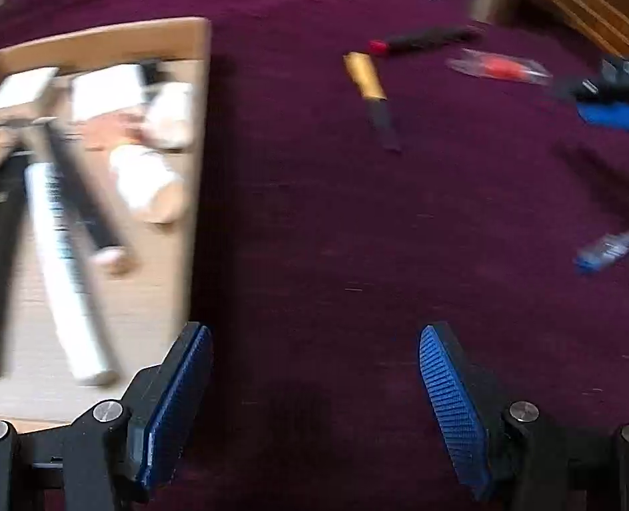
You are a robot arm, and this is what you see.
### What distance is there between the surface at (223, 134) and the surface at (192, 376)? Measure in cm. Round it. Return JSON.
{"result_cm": 19}

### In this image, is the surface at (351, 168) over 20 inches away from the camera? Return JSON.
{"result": false}

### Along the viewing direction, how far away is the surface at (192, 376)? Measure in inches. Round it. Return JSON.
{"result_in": 4}

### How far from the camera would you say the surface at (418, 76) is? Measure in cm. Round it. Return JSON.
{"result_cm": 31}

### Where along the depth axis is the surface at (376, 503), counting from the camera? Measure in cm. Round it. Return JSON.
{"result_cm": 14}

